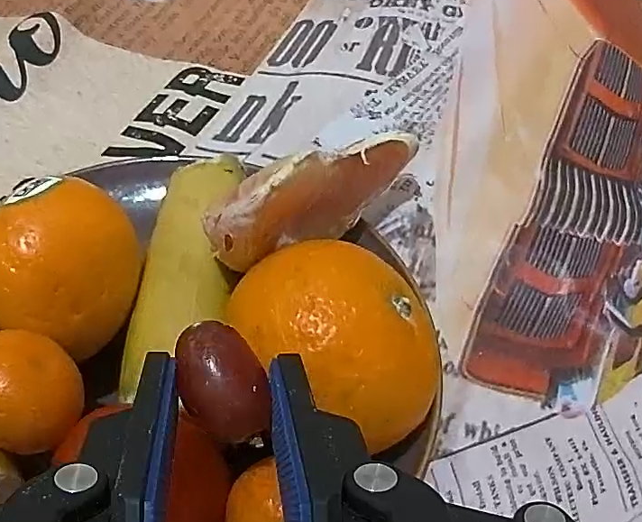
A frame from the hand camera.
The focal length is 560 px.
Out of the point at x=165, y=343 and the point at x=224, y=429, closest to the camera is the point at x=224, y=429.
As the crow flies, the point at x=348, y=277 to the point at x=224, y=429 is 0.052 metres.
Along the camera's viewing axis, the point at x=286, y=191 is 0.144 metres out.
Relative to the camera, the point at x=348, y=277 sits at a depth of 0.144 metres.
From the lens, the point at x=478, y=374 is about 0.185 metres away.
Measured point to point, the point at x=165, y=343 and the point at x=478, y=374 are 0.105 metres apart.
